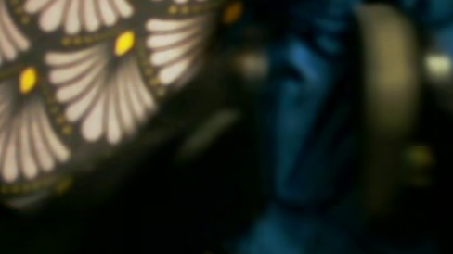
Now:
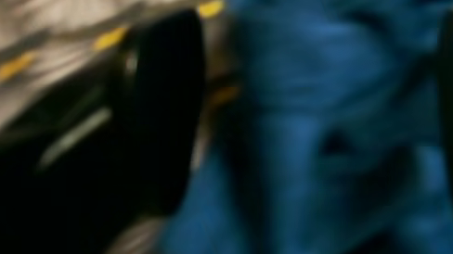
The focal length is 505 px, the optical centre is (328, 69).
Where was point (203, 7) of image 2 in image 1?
out of view
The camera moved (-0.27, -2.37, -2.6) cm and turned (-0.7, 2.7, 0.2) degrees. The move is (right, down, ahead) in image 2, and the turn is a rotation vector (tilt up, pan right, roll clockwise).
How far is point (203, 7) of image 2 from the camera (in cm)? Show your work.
In image 1: out of view, so can't triangulate
Depth by eye ≈ 15.6 cm
